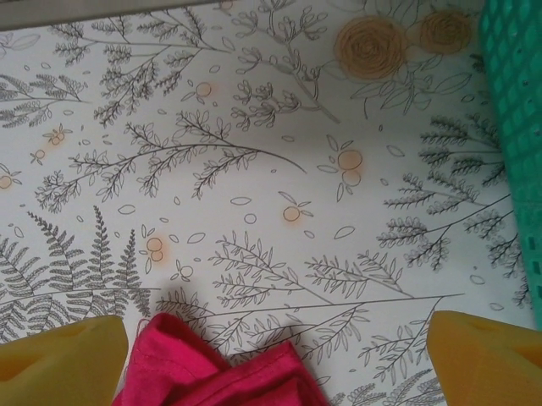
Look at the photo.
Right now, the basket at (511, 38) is 0.149 meters from the gripper tips.
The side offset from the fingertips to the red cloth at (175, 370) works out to 0.051 meters to the left.
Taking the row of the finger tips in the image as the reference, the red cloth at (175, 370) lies below it.
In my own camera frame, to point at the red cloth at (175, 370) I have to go down.
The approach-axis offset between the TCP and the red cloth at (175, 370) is 0.048 meters.
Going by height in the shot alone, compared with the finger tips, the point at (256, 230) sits higher.
